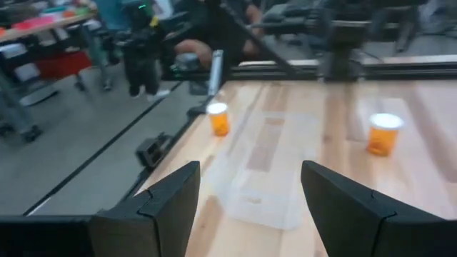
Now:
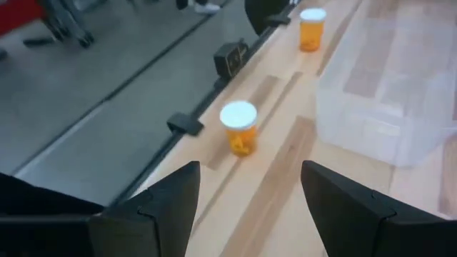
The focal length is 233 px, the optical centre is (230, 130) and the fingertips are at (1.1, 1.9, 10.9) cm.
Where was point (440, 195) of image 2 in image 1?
[315, 250]
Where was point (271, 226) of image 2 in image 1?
out of view
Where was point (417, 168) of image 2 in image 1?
[299, 228]
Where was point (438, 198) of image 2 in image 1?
[313, 252]
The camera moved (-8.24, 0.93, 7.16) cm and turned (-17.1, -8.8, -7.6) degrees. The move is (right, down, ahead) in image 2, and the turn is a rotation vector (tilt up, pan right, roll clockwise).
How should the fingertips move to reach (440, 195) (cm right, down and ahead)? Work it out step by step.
Match in image 1: (315, 250)
Lens distortion: small
Without the rotation = (315, 250) rotated by (17.1, 8.8, 7.6) degrees = (335, 188)
Parallax in x = 335 - 440 = -105 px
Pixels from centre = 335 - 230 = 105 px
Depth = (focal length * move right - pixels from centre * move ahead) / parallax = (233 * (-8.24) - 105 * 7.16) / (-105) = (-1919.92 - 751.8) / (-105) = -2671.72 / (-105) = 25.4 cm
Right of the camera ≈ 23.3 cm
Down from the camera ≈ 7.2 cm
Offset = (right, down, depth) - fingertips = (23.3, 7.2, 25.4) - (1.1, 1.9, 10.9) = (22.2, 5.3, 14.5) cm
Would the fingertips close on that exact spot? no
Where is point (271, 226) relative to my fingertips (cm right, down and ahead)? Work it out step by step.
Match in image 1: out of view, so can't triangulate
Estimated depth ≈ 25.5 cm
Right of the camera = (x - centre x) * depth / focal length = (271 - 230) * 25.5 / 233 = 4.5 cm
Down from the camera = (y - centre y) * depth / focal length = (226 - 130) * 25.5 / 233 = 10.5 cm
Offset = (right, down, depth) - fingertips = (4.5, 10.5, 25.5) - (1.1, 1.9, 10.9) = (3.4, 8.6, 14.6) cm
Would the fingertips close on that exact spot? no
